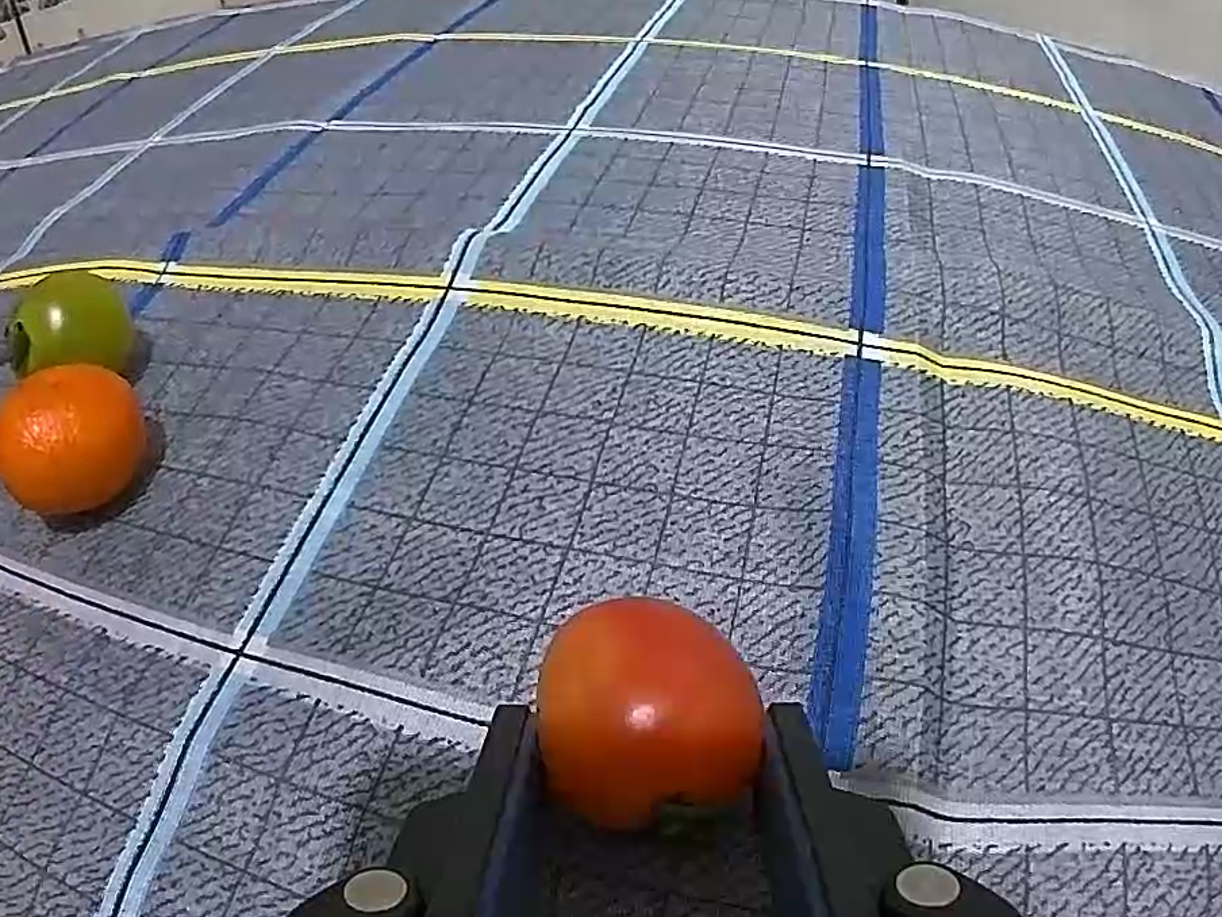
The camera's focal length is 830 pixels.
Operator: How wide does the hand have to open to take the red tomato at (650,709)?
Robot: 3.0 cm
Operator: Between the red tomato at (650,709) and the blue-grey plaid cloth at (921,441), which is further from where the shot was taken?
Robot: The blue-grey plaid cloth
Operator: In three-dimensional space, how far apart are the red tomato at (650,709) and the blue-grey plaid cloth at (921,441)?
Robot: 9.7 cm
